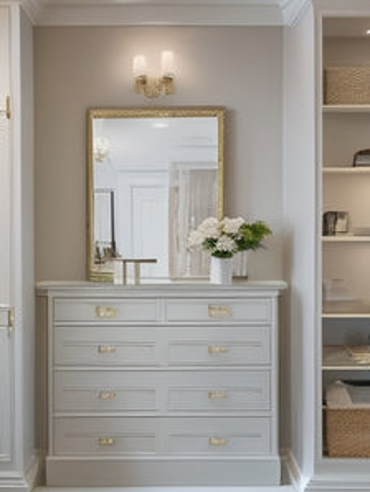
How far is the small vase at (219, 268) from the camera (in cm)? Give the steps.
Opposite edges: (221, 257), (221, 285)
Actual size: about 14.8 cm
Size in pixels = 285 - 257 = 28 px
Focal length: about 770 px
Depth = focal length * actual size / size in pixels = 770 * 14.8 / 28 = 407.0 cm
